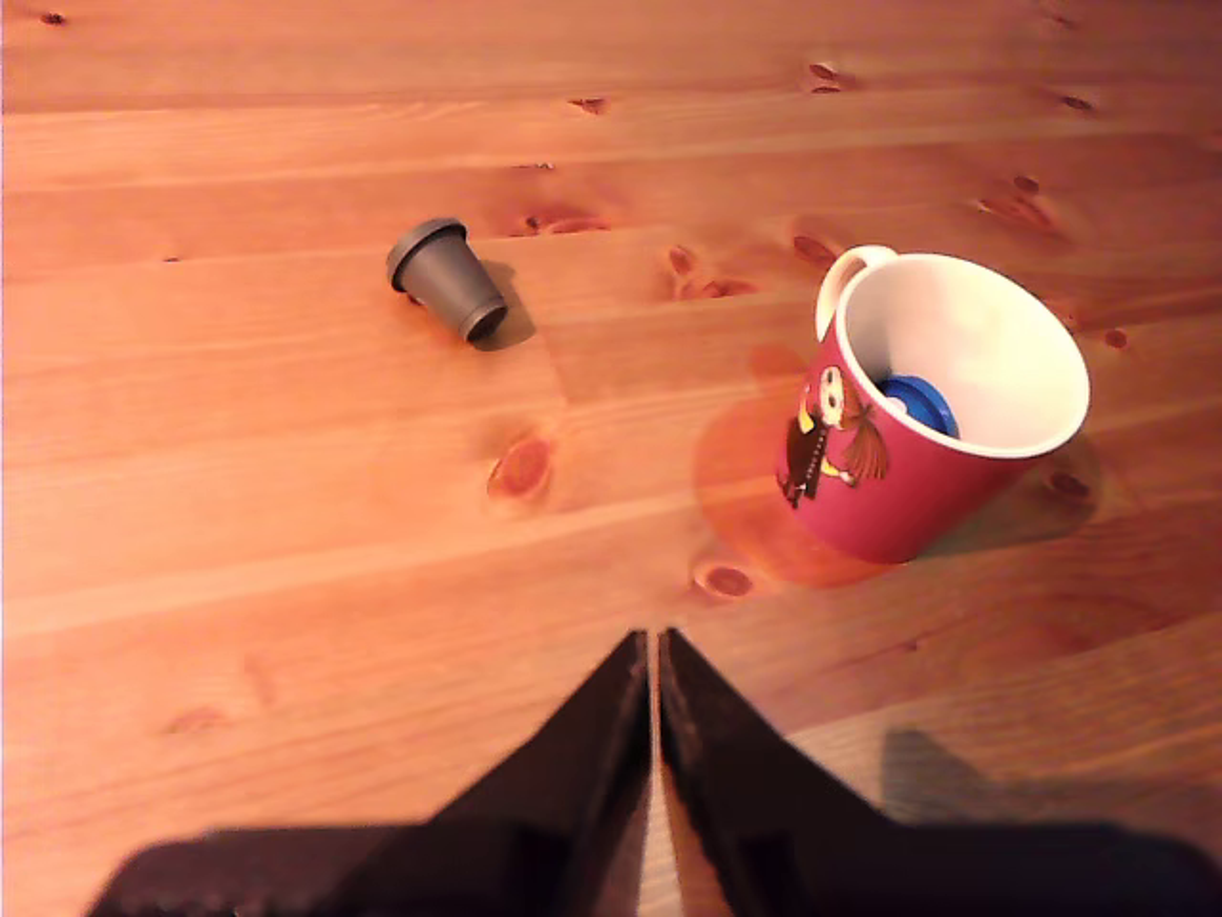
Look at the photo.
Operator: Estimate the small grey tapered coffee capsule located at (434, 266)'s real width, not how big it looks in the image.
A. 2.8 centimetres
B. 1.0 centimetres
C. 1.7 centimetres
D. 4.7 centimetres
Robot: A. 2.8 centimetres
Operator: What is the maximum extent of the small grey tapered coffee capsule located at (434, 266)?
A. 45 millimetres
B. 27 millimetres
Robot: A. 45 millimetres
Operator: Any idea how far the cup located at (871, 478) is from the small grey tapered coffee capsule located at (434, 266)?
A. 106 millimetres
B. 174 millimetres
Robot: B. 174 millimetres
